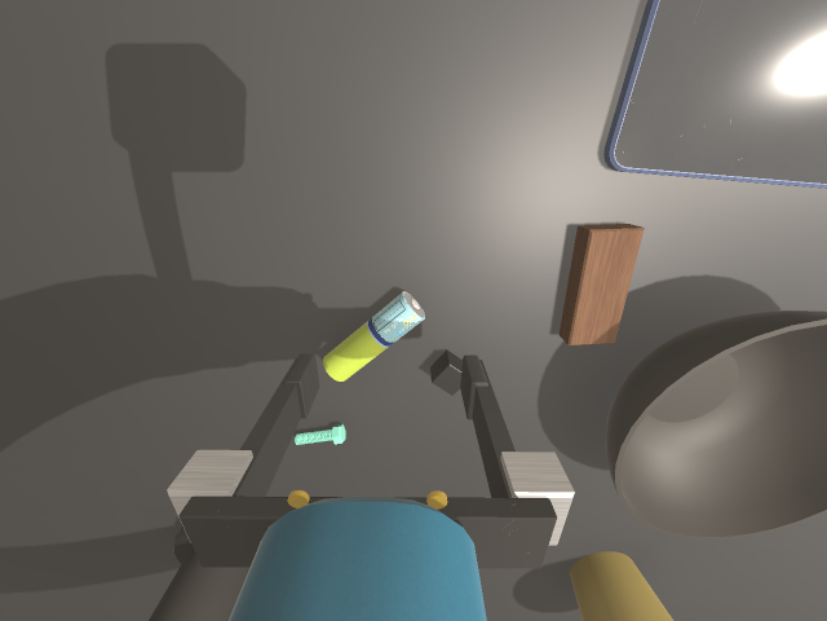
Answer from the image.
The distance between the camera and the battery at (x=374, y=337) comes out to 18.7 centimetres.
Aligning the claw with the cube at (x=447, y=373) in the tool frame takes 3.4 centimetres right and 2.8 centimetres down.
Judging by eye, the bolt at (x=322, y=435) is 23.6 centimetres from the camera.
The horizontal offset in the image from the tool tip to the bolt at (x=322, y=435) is 5.7 centimetres left.
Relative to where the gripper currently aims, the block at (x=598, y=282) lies 11.7 centimetres right and 3.3 centimetres up.
